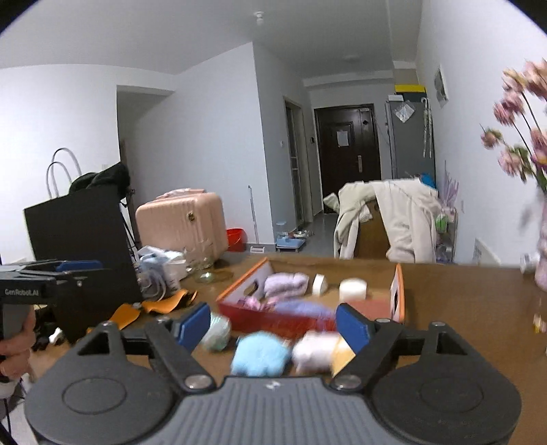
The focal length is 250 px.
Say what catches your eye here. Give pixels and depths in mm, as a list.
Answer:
- black bag (82, 246): 459 mm

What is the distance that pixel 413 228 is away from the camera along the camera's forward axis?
3.443 feet

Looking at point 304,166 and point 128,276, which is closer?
point 128,276

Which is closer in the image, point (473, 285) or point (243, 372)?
point (243, 372)

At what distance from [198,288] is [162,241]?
0.800 ft

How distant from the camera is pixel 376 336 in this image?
82 mm

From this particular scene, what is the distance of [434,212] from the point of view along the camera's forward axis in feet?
3.285

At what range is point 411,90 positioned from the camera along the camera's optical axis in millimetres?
2333

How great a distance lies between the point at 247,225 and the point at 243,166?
74.2cm

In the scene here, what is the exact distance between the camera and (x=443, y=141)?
189.1 cm

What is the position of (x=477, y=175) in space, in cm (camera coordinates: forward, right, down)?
(113.8, 123.9, -43.6)

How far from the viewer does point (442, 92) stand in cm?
150.2

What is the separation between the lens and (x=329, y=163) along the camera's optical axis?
467.9 centimetres

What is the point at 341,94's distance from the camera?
408.2 cm

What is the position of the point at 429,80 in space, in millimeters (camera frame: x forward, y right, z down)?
(1912, 1676, -1799)

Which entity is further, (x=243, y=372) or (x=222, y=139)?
(x=222, y=139)

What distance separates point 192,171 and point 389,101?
107.94 inches

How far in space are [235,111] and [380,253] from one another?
2.547 m
